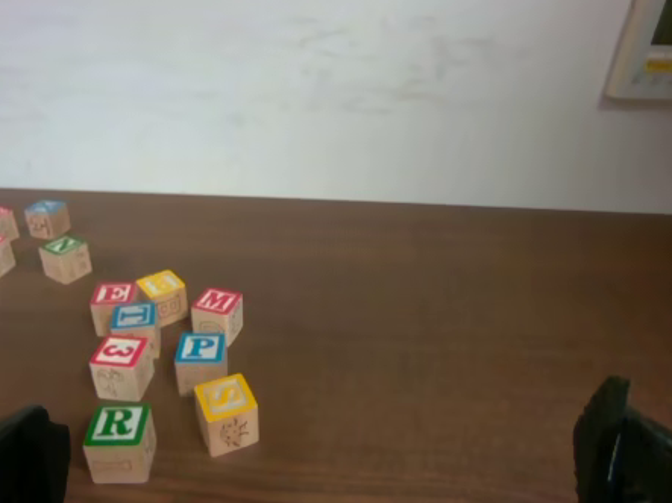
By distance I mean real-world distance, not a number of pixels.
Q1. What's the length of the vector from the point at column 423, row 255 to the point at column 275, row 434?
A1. Around 27.6 cm

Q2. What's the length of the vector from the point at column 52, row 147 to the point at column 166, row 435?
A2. Around 45.1 cm

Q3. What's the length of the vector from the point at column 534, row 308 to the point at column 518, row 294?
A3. Around 2.1 cm

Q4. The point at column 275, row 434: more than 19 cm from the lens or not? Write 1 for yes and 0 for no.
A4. 1

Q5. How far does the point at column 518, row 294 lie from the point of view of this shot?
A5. Around 46.6 cm

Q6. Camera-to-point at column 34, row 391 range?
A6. Around 31.4 cm

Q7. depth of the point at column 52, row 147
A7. Around 58.2 cm

